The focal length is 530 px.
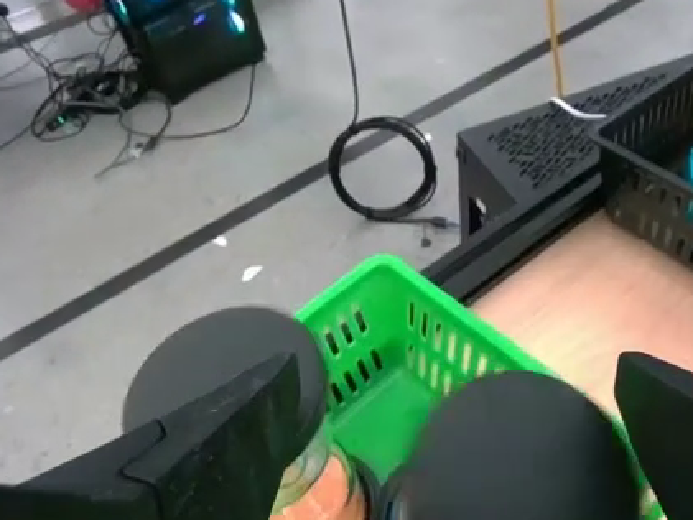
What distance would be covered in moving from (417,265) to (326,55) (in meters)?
1.217

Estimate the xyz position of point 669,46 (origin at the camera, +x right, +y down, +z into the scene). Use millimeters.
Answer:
(1196, -794, 1869)

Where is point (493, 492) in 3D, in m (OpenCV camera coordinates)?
(0.024, 0.038, 0.084)

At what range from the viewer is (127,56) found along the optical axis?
2.288m

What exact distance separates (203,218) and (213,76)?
80.7 cm

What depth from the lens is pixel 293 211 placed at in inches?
62.63

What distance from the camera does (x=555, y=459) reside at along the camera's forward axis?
85 millimetres

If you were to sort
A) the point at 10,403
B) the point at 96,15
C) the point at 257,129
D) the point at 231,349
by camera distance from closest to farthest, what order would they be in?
1. the point at 231,349
2. the point at 10,403
3. the point at 257,129
4. the point at 96,15

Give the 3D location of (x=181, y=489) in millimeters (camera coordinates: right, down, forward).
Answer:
(-19, 27, 65)

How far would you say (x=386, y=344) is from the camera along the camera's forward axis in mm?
211

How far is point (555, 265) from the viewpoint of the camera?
0.254 meters

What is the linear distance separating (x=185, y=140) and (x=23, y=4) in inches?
47.67

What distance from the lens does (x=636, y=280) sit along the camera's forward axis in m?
0.239

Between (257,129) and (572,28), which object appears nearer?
(257,129)

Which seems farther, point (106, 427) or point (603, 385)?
point (106, 427)

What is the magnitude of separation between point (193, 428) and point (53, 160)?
7.222ft

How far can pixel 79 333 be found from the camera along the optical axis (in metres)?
1.427

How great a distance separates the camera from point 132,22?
6.462 ft

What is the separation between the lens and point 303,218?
5.122ft

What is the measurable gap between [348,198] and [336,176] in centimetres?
6.8

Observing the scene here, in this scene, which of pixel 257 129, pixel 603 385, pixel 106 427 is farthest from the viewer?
pixel 257 129

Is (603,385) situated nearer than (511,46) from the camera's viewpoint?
Yes
